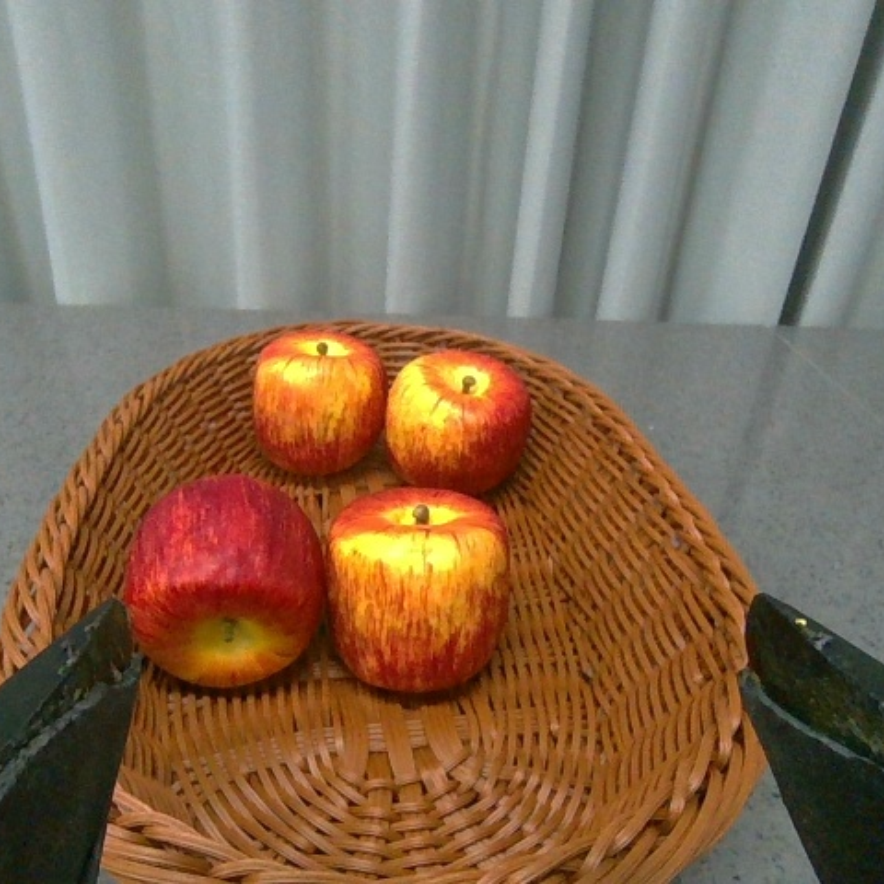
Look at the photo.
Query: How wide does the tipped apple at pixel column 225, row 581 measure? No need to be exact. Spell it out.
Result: Seven centimetres.
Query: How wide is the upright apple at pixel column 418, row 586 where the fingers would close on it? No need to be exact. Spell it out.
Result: Six centimetres.
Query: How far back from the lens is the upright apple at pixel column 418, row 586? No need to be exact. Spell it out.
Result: Twenty-four centimetres.
